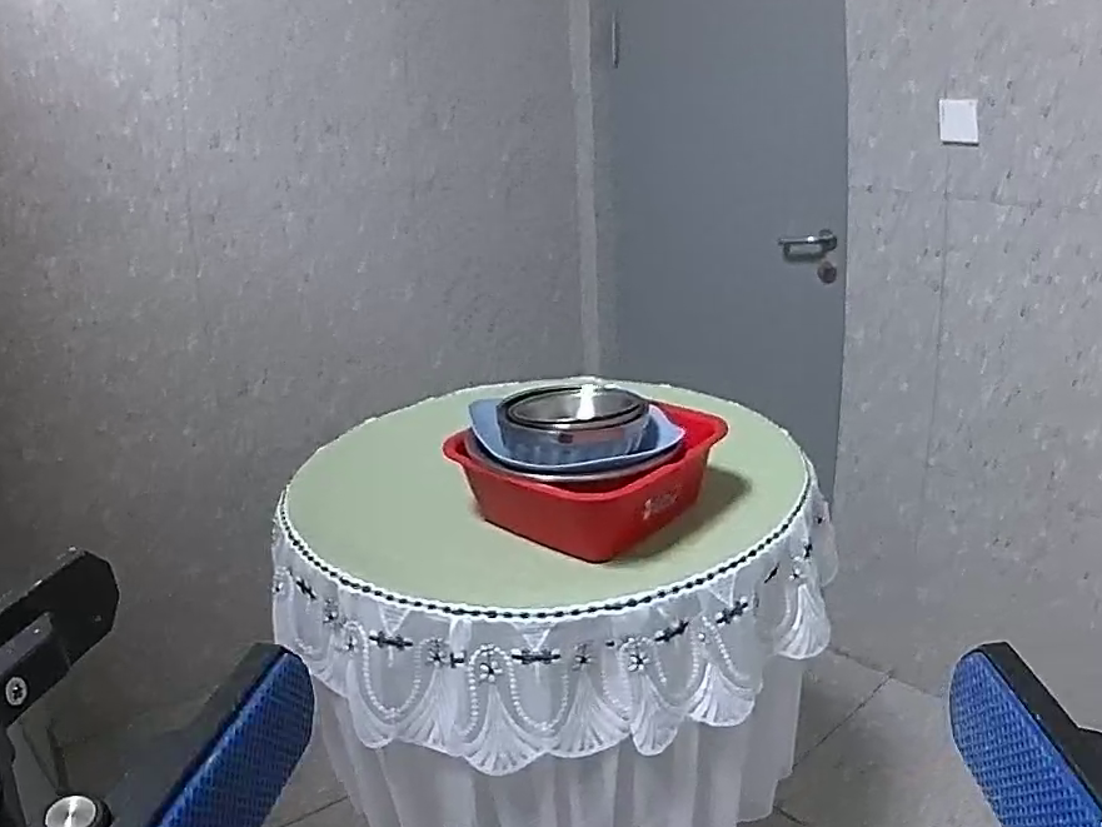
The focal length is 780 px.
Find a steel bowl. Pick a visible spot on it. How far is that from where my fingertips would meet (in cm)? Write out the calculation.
Where the fingertips would meet: pixel (629, 642), depth: about 12.9 cm
Steel bowl: pixel (583, 419), depth: about 78.2 cm
Ahead = object depth - fingertip depth = 78.2 - 12.9 = 65.3 cm
Right of the fingertips: about -4.1 cm
Down from the fingertips: about -4.4 cm
Straight-line distance = sqrt(ahead^2 + right^2 + down^2) = sqrt(65.3^2 + (-4.1)^2 + (-4.4)^2) = 65.6 cm
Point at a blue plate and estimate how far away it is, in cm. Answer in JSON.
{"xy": [659, 436], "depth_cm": 79.3}
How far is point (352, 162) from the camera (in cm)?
185.6
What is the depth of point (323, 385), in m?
1.94
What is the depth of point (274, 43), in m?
1.62
